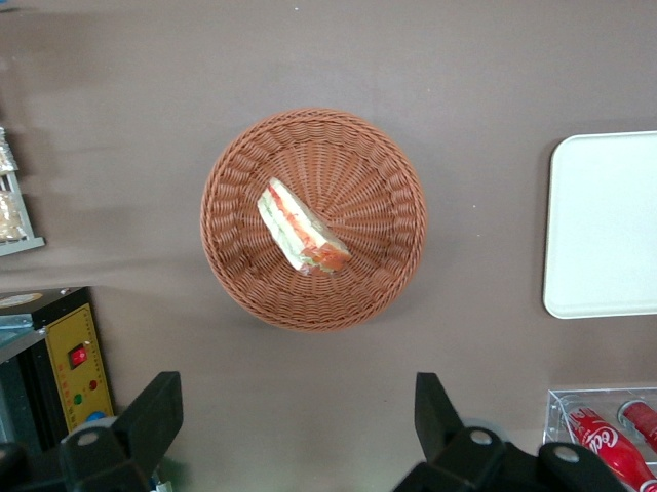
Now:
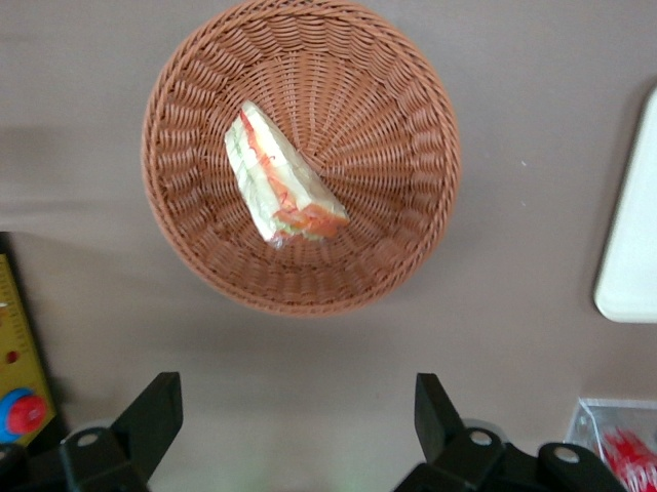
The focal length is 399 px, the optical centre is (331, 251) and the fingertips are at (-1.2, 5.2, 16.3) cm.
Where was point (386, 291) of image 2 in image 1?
[383, 306]
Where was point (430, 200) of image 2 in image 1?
[408, 237]
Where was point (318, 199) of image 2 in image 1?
[330, 240]
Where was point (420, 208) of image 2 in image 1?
[401, 244]
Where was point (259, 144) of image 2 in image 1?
[285, 206]
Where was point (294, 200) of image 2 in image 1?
[314, 241]
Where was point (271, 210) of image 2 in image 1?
[299, 249]
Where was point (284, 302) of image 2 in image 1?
[307, 321]
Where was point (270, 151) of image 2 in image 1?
[293, 210]
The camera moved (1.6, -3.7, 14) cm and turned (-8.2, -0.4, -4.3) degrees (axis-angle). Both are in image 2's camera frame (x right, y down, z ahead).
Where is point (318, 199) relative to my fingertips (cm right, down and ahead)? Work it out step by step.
Same point in image 1: (330, 240)
Lens distortion: small
With the camera's turn undone = (330, 240) rotated by (8.2, 0.4, 4.3) degrees = (336, 182)
Disparity in x = 336 - 318 = 18 px
Pixels from centre = 336 - 331 = 5 px
Depth = (focal length · move right - pixels from centre · move ahead) / disparity = (399 · 1.6 - 5 · 14) / 18 = (638.4 - 70) / 18 = 568.4 / 18 = 31.6 cm
Right of the camera = (x - centre x) · depth / focal length = (318 - 331) · 31.6 / 399 = -1.0 cm
Down from the camera = (y - centre y) · depth / focal length = (199 - 251) · 31.6 / 399 = -4.1 cm
Offset = (right, down, depth) - fingertips = (-1.0, -4.1, 31.6) - (-1.2, 5.2, 16.3) = (0.2, -9.3, 15.3) cm
Between the fingers? no
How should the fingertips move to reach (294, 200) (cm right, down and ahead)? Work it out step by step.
Same point in image 1: (314, 241)
Lens distortion: small
With the camera's turn undone = (314, 241) rotated by (8.2, 0.4, 4.3) degrees = (320, 182)
Disparity in x = 320 - 294 = 26 px
Pixels from centre = 320 - 331 = -11 px
Depth = (focal length · move right - pixels from centre · move ahead) / disparity = (399 · 1.6 - (-11) · 14) / 26 = (638.4 - (-154)) / 26 = 792.4 / 26 = 30.5 cm
Right of the camera = (x - centre x) · depth / focal length = (294 - 331) · 30.5 / 399 = -2.8 cm
Down from the camera = (y - centre y) · depth / focal length = (200 - 251) · 30.5 / 399 = -3.9 cm
Offset = (right, down, depth) - fingertips = (-2.8, -3.9, 30.5) - (-1.2, 5.2, 16.3) = (-1.6, -9.1, 14.2) cm
Between the fingers? no
